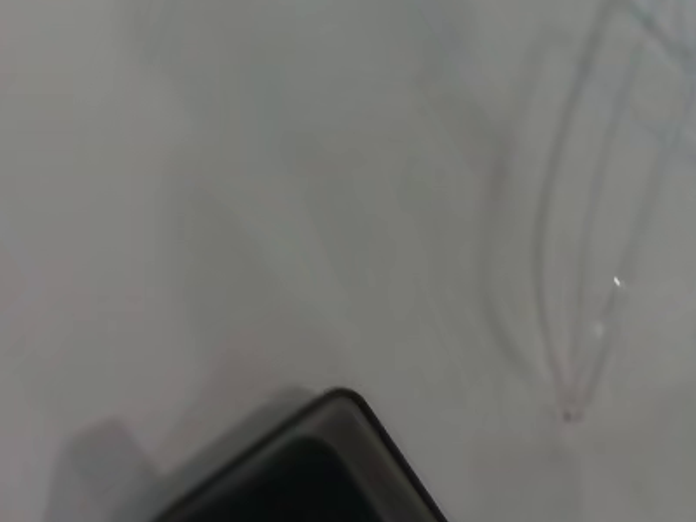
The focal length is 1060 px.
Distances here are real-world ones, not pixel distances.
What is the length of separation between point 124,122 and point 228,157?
0.029 meters

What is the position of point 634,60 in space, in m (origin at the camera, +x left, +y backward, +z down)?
(-0.092, -0.351, -0.065)

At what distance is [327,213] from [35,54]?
0.087 metres

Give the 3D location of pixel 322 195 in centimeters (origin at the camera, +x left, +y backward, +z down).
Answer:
(0.7, -28.9, -1.8)

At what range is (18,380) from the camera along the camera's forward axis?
0.245m

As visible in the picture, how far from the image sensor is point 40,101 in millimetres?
267

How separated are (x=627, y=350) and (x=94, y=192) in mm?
157

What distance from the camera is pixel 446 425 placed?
11.08 inches

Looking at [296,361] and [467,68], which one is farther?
[467,68]

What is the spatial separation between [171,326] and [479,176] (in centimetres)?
10.4

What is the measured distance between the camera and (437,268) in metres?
0.295

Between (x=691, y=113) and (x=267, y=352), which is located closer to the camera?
(x=267, y=352)

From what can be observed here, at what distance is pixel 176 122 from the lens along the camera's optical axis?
27.9cm

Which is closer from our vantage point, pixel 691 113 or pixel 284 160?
pixel 284 160

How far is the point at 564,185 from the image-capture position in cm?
32.1

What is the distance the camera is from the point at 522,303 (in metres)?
0.302

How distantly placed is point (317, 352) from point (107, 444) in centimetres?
5.9

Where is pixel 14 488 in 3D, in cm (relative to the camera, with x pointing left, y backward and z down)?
(7.6, -23.8, 5.2)

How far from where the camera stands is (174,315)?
0.863 feet

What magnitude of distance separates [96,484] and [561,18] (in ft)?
0.678

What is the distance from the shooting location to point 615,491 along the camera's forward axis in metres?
0.296
